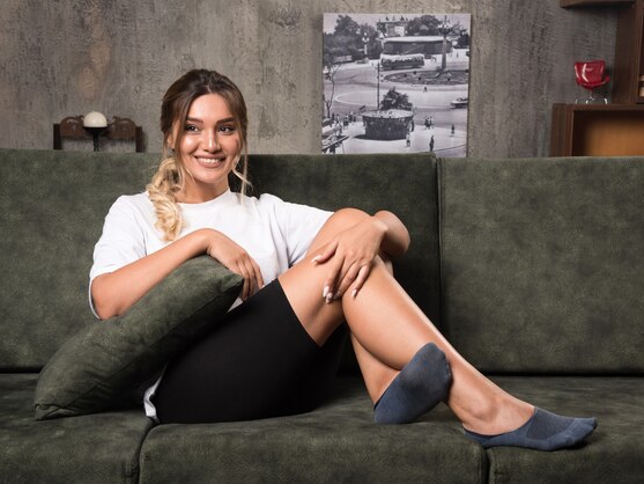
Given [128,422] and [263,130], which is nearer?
[128,422]

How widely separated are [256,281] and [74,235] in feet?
1.76

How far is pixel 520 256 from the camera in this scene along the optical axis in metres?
2.03

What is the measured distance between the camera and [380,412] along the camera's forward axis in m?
1.60

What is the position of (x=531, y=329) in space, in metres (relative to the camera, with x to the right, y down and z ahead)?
(0.52, 0.22, 2.01)

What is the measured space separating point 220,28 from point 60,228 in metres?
2.67

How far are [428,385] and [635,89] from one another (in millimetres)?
3154

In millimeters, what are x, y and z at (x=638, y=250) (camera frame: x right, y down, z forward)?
(805, 22, 2037)

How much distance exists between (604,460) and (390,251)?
0.64 metres

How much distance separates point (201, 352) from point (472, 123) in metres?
3.20

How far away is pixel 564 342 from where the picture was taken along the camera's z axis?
200 centimetres

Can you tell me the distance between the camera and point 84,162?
2.03 meters

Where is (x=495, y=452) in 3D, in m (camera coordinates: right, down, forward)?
(0.32, 0.39, 1.49)

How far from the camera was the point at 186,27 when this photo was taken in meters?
4.39

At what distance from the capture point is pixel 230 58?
14.6 feet

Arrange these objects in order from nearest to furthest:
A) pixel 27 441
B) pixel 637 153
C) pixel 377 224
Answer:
pixel 27 441 < pixel 377 224 < pixel 637 153

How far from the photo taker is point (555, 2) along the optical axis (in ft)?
14.5

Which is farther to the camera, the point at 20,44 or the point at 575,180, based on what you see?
the point at 20,44

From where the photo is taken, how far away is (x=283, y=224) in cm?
197

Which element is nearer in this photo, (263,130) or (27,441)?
(27,441)

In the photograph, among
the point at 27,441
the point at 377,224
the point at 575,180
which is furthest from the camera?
the point at 575,180

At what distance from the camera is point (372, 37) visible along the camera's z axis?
441 cm

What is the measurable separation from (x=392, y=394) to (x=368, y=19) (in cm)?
321
